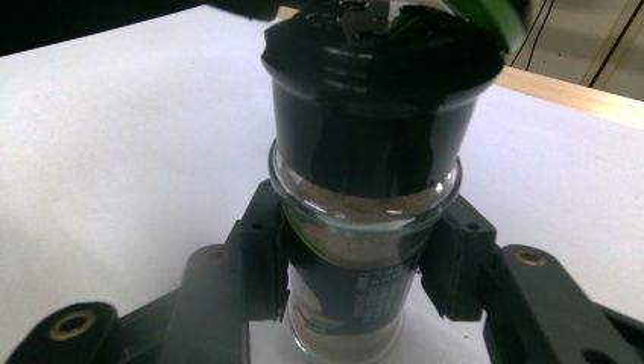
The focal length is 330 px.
distance camera to the spot at pixel (265, 225)	69 millimeters
the spot at pixel (547, 178) rearward offset from the spot at pixel (94, 264)	42 millimeters
estimated depth of the spot at pixel (34, 317)	123 millimeters
viewer distance to the spot at pixel (110, 185)	178 millimeters
lens-to-spot at pixel (423, 337) distance	119 millimeters
sensor-to-spot at pixel (222, 116) distance	230 millimeters
